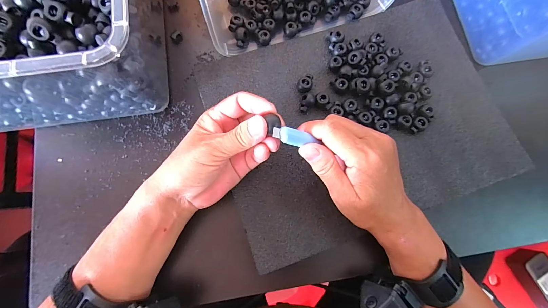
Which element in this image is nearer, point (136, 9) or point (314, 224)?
point (136, 9)

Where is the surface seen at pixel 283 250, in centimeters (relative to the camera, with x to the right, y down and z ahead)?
(1.0, 10.1, 26.7)

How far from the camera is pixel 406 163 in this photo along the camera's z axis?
11.68 inches

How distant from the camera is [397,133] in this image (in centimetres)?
30.1

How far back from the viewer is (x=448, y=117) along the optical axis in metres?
0.31

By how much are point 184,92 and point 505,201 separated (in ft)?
1.33

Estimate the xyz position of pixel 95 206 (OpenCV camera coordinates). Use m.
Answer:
(-0.199, 0.059, 0.284)

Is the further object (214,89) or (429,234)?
(214,89)

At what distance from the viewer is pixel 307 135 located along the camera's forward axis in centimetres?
21.6

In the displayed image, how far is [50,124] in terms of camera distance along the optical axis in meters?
0.30

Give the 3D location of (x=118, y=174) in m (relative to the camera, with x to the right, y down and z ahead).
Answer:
(-0.179, 0.024, 0.293)

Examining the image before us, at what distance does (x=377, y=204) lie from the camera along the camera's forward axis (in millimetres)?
213

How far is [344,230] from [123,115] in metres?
0.29

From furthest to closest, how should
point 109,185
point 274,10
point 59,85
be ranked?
point 274,10 → point 109,185 → point 59,85

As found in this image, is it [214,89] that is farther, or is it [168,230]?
[214,89]

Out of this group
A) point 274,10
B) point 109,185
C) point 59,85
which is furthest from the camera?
point 274,10

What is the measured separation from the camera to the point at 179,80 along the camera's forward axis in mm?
320

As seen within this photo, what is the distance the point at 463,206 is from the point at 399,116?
12.5 centimetres

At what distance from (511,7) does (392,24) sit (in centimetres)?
11.7

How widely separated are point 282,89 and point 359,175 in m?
0.15

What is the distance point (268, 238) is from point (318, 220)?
57 millimetres

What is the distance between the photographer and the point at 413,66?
31.6cm

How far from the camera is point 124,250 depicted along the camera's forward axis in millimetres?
219
